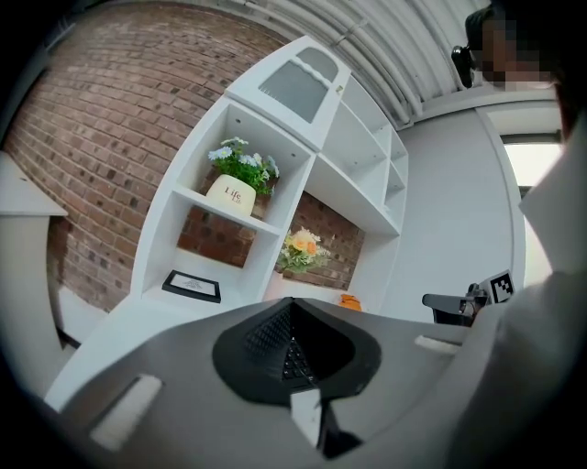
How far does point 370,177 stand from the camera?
65.9cm

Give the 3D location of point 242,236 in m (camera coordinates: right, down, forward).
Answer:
(-0.228, 0.024, 0.587)

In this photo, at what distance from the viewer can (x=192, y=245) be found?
0.481 metres

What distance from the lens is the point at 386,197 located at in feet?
2.731

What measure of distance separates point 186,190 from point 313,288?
670mm

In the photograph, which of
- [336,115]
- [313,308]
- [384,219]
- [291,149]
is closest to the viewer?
[313,308]

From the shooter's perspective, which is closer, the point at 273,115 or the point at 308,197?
the point at 273,115

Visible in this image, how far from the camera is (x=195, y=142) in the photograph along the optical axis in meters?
0.222

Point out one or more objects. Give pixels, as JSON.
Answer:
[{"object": "keyboard", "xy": [292, 346]}]

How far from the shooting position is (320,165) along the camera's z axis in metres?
0.417

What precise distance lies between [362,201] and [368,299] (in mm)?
586

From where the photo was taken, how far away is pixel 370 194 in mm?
627

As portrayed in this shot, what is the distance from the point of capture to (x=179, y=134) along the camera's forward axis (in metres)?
0.412

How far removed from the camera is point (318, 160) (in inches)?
15.68

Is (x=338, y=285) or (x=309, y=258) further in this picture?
(x=338, y=285)

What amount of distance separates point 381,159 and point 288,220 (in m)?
0.669

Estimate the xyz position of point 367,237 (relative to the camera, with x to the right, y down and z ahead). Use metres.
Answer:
(0.502, 0.043, 0.885)

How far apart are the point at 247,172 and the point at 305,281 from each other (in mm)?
666
